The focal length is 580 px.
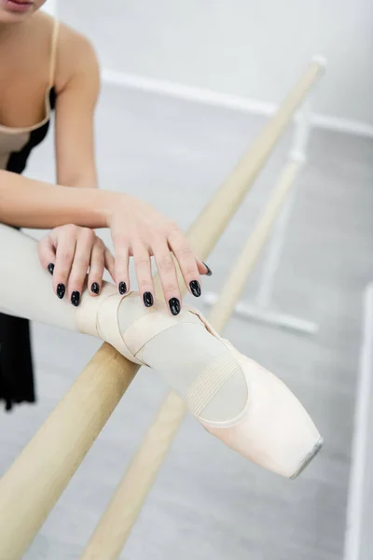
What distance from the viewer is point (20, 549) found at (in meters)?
0.26

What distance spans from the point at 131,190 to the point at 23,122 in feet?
5.62

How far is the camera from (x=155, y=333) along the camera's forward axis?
410 mm

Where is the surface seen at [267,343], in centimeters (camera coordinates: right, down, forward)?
(24, 19, 173)

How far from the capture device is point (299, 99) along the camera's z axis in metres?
1.09

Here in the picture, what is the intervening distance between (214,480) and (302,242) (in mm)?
1233

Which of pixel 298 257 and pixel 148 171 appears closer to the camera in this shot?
pixel 298 257

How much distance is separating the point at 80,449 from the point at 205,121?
3.23 metres

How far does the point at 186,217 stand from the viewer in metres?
2.30

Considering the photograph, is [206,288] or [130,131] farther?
[130,131]

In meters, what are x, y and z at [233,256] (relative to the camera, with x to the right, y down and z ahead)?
(0.17, -0.09, 2.12)

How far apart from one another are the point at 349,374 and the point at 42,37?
1.29 meters

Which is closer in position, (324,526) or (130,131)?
(324,526)

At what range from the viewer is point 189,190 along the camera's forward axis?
8.34 ft

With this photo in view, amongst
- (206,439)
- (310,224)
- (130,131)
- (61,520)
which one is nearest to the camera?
(61,520)

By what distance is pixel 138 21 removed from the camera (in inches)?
140

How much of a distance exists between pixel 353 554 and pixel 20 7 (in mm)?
1042

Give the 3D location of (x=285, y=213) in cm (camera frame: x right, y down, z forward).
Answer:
(28, -19, 165)

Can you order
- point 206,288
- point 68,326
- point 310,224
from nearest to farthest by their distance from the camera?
point 68,326 → point 206,288 → point 310,224

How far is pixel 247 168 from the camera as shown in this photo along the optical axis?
2.51 feet

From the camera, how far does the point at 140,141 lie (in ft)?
9.59

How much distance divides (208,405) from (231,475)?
3.22ft

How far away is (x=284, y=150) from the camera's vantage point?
310cm
